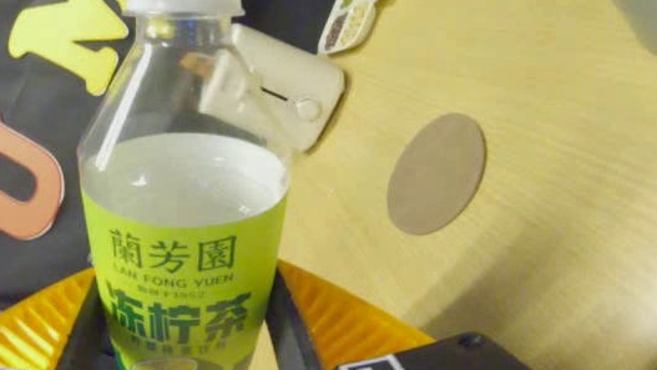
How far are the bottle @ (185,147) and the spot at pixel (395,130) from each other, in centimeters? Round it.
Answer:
Around 36 cm, point to point.
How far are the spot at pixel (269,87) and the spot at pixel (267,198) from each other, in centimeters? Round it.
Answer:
Around 44 cm, point to point.
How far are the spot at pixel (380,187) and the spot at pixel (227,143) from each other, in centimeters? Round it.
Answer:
Around 32 cm, point to point.
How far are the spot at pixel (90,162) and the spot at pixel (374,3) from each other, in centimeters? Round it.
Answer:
Around 58 cm, point to point.
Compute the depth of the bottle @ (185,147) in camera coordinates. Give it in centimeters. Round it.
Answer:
About 9 cm from the camera.
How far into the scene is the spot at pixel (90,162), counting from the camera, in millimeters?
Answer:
The camera is 88 mm from the spot at pixel (90,162).
